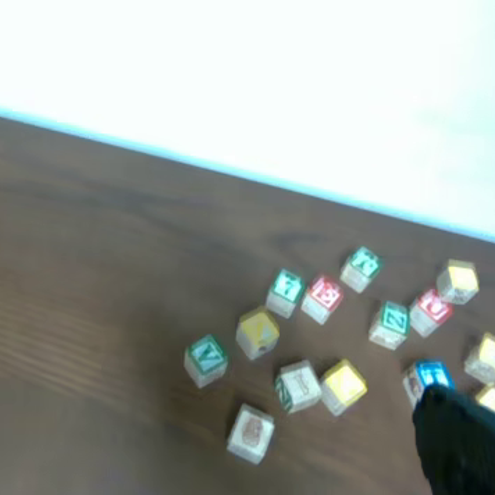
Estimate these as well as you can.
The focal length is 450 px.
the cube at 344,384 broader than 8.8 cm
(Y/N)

N

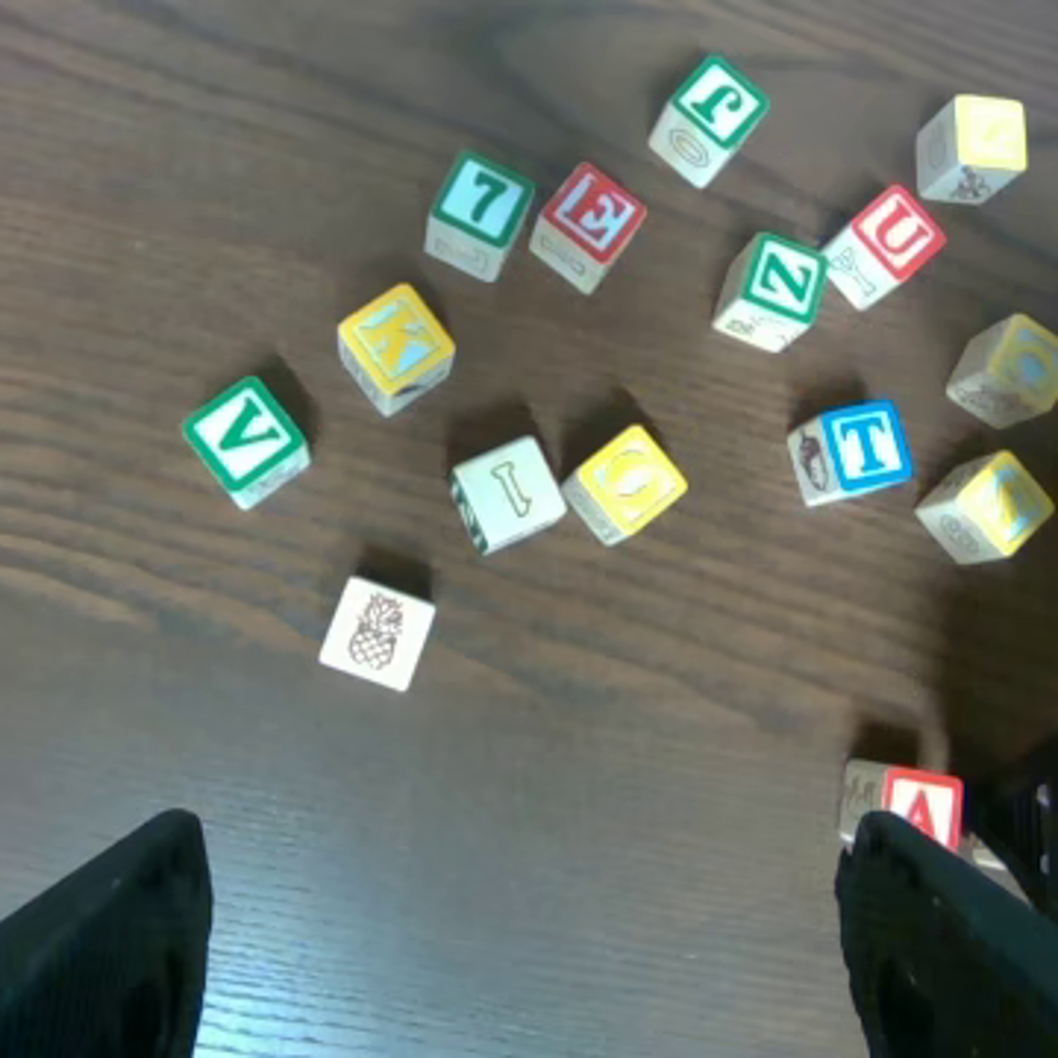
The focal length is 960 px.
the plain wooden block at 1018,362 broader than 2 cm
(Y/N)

Y

